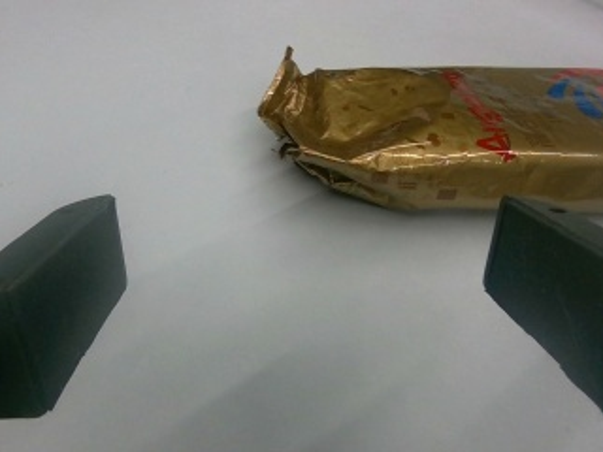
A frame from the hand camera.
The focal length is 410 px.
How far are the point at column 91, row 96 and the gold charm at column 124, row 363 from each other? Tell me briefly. I don't see the gold charm anywhere in the frame.
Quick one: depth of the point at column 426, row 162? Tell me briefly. Estimated at 13.9 centimeters.
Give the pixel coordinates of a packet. column 481, row 136
